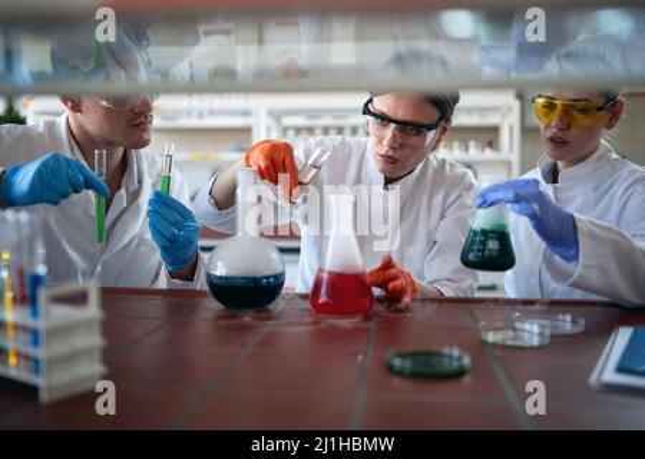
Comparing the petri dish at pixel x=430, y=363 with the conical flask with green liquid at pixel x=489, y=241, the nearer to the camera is the petri dish.
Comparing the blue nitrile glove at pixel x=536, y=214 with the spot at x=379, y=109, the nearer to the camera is the blue nitrile glove at pixel x=536, y=214.
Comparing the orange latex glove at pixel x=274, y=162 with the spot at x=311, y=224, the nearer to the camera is the orange latex glove at pixel x=274, y=162.
